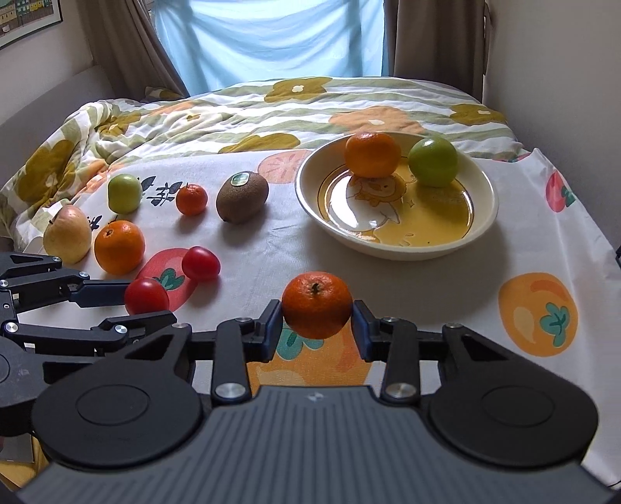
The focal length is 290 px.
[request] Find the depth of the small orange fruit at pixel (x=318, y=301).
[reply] 12.7 centimeters
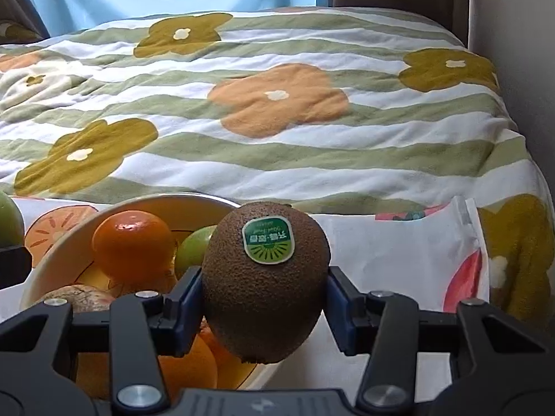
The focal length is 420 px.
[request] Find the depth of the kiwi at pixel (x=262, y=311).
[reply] 11.7 centimeters
